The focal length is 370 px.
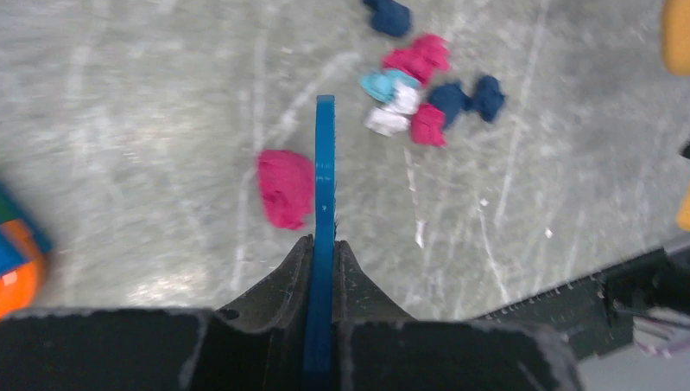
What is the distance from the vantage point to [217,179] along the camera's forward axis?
1.081ft

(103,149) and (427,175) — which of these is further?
(427,175)

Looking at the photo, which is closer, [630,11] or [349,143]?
[349,143]

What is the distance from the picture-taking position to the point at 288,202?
1.027 feet

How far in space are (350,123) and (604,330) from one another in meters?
0.46

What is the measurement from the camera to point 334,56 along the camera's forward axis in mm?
348

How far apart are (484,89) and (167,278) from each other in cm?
35.5

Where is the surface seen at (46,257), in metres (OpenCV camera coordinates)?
(-0.243, 0.050, 0.296)

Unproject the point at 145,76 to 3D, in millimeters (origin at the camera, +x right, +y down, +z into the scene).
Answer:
(-163, -97, 302)

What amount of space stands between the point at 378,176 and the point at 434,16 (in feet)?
0.55

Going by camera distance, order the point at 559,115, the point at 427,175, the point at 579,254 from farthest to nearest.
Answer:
the point at 579,254, the point at 559,115, the point at 427,175

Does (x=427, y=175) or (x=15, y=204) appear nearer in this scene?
(x=15, y=204)

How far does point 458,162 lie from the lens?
0.40 meters

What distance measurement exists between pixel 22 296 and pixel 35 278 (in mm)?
15

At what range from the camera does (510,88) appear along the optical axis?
41.2cm

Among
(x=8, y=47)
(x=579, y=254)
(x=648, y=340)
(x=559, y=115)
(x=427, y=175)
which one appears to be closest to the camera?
(x=8, y=47)

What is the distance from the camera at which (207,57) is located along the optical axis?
0.32 m

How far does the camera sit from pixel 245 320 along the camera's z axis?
2.75 inches

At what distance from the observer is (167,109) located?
0.31 metres

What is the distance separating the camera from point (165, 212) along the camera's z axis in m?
0.32

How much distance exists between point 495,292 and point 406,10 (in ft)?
1.07

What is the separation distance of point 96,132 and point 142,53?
7.4 cm

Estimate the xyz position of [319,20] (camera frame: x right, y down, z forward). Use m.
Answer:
(-0.023, -0.159, 0.340)
